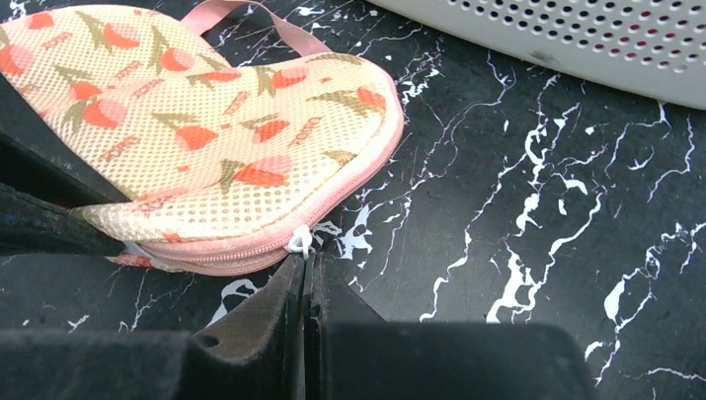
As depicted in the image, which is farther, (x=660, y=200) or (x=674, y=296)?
(x=660, y=200)

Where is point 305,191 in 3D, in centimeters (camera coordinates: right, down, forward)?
(-1.6, -0.3, 14.5)

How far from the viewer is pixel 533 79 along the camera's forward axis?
331mm

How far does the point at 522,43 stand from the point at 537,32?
0.55 inches

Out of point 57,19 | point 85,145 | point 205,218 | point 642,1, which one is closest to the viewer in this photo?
point 205,218

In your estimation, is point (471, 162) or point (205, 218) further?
point (471, 162)

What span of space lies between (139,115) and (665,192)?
32.7 cm

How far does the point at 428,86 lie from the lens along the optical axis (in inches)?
12.80

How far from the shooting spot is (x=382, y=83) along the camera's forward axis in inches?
7.64

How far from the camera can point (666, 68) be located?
0.955 feet

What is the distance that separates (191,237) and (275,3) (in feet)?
0.932

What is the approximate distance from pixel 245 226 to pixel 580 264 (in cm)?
22.3

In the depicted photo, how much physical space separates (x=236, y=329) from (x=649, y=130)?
0.339m

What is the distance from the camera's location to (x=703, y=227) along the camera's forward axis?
28.4cm

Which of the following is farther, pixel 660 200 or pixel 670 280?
pixel 660 200

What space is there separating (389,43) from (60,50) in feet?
0.737

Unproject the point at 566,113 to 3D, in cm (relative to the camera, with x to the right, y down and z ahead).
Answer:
(15.4, -6.3, 31.8)

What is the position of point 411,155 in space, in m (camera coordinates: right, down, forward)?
(0.040, -0.030, 0.299)

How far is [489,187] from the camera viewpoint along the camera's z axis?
11.46 inches

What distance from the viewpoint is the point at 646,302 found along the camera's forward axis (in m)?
0.262

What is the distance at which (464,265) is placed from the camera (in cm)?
26.7

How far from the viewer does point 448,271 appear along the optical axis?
0.871ft

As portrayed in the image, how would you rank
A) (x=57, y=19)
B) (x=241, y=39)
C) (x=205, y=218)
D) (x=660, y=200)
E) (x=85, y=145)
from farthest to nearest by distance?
1. (x=241, y=39)
2. (x=660, y=200)
3. (x=57, y=19)
4. (x=85, y=145)
5. (x=205, y=218)
